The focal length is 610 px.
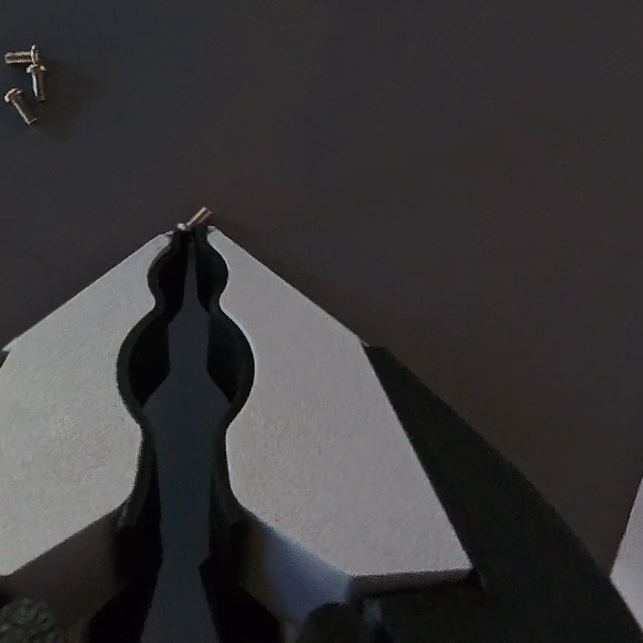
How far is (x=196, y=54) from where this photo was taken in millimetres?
157

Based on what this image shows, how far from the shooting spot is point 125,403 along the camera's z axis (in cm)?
8.2

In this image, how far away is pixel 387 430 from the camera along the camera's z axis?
3.37 inches

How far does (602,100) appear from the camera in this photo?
179 mm

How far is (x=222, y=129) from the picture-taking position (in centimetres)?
15.6

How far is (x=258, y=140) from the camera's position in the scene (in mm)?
158

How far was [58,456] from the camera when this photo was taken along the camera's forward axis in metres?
0.073

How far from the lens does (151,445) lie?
0.252ft

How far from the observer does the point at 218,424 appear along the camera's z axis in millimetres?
145

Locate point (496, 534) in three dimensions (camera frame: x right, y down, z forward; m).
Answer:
(0.018, 0.024, 0.075)
